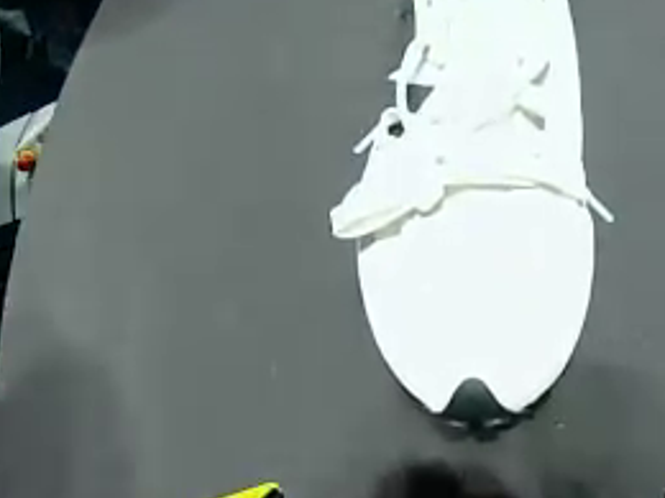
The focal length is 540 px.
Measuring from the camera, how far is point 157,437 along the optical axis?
0.269 m

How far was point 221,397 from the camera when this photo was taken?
26.6 centimetres

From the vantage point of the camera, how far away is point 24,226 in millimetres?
372

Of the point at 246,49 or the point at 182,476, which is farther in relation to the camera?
the point at 246,49

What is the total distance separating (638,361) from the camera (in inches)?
8.37

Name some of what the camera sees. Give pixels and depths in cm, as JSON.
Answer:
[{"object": "shoe", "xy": [474, 146], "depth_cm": 18.7}]

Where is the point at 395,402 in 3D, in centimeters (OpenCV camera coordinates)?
(2.7, 7.0, 24.0)

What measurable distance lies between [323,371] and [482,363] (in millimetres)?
96

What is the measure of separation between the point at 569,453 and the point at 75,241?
326 mm

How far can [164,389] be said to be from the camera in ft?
0.913

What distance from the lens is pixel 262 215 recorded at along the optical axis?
0.304 metres

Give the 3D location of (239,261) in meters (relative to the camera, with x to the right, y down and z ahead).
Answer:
(-0.052, 0.006, 0.296)

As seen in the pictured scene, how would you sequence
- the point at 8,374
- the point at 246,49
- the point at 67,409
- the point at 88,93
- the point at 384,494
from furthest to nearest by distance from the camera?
the point at 88,93, the point at 246,49, the point at 8,374, the point at 67,409, the point at 384,494

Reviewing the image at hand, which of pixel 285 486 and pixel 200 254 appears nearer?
pixel 285 486

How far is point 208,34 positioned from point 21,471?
0.332 m

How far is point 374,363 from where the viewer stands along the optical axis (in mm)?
251

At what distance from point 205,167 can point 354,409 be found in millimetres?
178

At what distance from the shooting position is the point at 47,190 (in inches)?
14.91
